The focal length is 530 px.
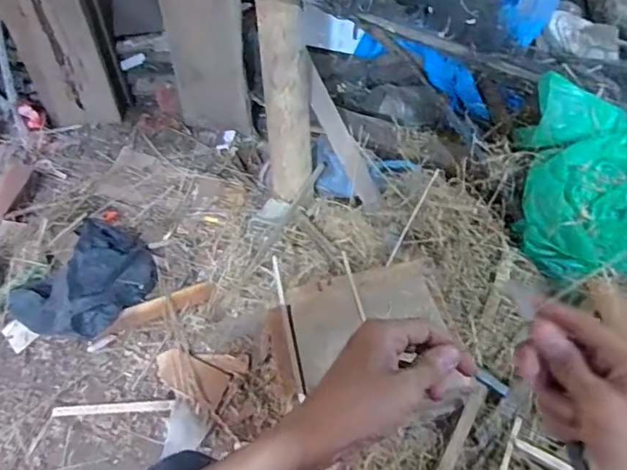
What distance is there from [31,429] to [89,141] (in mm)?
657

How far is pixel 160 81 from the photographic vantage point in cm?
121.4

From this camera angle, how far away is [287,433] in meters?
0.348

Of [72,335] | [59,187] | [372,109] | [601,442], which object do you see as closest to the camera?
[601,442]

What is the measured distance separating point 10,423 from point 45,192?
46.7cm

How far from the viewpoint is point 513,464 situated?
0.839 metres

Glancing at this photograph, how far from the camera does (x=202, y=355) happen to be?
0.955m

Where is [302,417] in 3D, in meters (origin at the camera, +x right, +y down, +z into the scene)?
(-0.008, 0.110, 0.353)

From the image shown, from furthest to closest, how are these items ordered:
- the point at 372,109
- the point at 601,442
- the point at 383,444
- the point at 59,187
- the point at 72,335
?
the point at 372,109
the point at 59,187
the point at 72,335
the point at 383,444
the point at 601,442

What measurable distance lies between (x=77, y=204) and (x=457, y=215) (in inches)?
30.51

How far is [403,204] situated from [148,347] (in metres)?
0.528

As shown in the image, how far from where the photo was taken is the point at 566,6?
50.36 inches

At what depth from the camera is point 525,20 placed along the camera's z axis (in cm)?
114.6

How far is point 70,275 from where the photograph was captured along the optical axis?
98.4 cm

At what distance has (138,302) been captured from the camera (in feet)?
3.259

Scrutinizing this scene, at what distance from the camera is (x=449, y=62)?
1.096 m

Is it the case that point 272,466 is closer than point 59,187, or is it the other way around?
point 272,466

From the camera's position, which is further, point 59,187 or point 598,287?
point 59,187

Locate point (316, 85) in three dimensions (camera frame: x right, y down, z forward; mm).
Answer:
(5, -291, 992)

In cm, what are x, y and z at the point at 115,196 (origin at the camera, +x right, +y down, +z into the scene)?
(-43.4, -8.9, 114.7)

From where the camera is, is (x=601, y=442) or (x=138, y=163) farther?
(x=138, y=163)

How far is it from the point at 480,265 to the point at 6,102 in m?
1.176

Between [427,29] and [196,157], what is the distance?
0.584 meters
